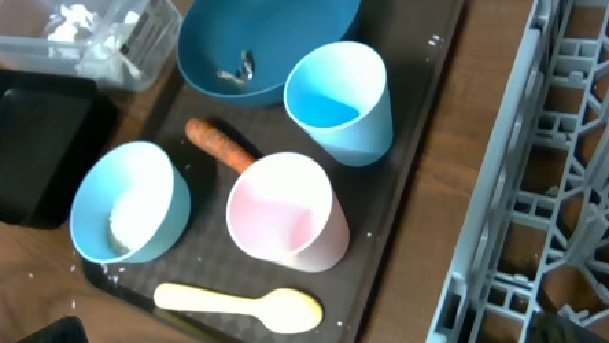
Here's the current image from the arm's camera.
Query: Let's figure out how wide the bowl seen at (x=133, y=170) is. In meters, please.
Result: 0.116 m
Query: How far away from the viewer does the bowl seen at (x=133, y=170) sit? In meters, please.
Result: 0.443 m
